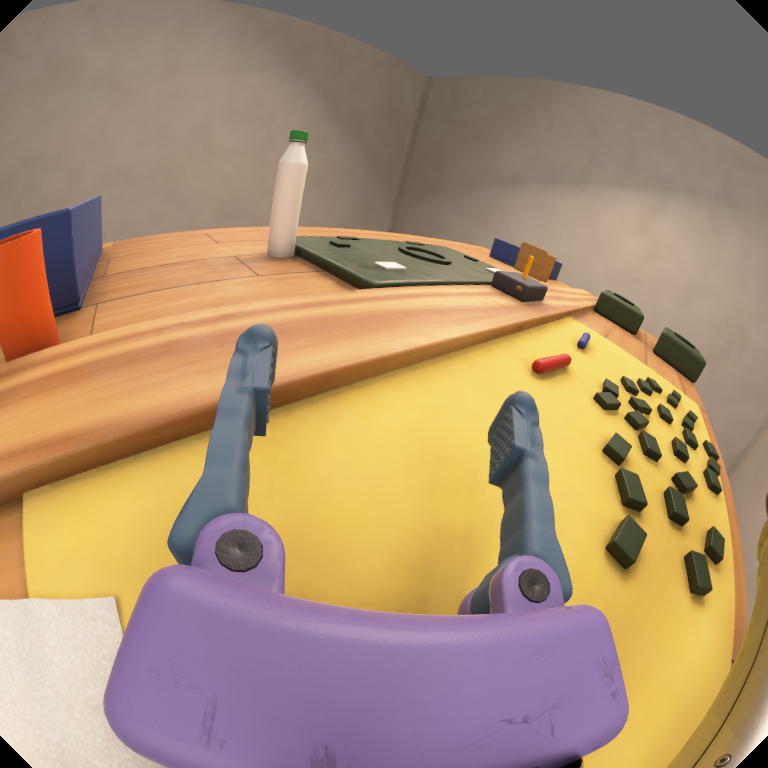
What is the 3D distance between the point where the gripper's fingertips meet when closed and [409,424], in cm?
7.1

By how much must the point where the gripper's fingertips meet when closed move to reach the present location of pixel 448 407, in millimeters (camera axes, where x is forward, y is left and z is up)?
(90, -44, -17)

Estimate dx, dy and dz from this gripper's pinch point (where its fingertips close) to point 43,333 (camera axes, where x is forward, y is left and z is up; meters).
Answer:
(0.005, 0.275, 0.041)

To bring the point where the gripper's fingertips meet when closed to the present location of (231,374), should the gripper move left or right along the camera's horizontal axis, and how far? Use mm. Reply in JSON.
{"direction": "left", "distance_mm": 55}

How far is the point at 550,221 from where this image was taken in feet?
7.045

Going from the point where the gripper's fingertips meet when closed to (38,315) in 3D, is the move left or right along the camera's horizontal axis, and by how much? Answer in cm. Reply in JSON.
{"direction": "left", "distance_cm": 27.1}

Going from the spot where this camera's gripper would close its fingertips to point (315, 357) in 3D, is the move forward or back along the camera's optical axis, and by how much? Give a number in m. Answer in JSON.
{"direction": "forward", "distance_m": 0.074}

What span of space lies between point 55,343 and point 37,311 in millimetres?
38

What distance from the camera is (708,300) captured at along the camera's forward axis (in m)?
1.351

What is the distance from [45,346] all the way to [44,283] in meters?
0.051

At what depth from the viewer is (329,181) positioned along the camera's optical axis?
2.586 metres

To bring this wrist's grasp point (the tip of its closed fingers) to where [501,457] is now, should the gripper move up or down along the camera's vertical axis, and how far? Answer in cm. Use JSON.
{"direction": "down", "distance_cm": 2.7}

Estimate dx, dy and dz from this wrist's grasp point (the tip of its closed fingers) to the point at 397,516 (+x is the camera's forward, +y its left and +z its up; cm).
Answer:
(0.6, -0.3, -6.4)

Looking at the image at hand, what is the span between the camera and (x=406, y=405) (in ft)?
0.711

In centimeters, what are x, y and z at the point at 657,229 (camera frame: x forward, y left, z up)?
(150.8, -204.8, 115.7)

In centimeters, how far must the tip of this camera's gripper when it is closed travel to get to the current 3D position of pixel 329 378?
7.9

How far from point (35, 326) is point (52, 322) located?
2.4cm

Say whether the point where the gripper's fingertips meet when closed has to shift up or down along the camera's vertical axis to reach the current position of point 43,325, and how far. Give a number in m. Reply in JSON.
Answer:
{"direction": "up", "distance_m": 0.047}

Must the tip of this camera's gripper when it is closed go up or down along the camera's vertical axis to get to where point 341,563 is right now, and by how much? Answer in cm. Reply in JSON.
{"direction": "down", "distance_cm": 7.5}

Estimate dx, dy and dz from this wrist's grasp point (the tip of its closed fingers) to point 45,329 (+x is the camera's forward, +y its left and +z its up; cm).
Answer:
(0.7, 27.5, 4.4)
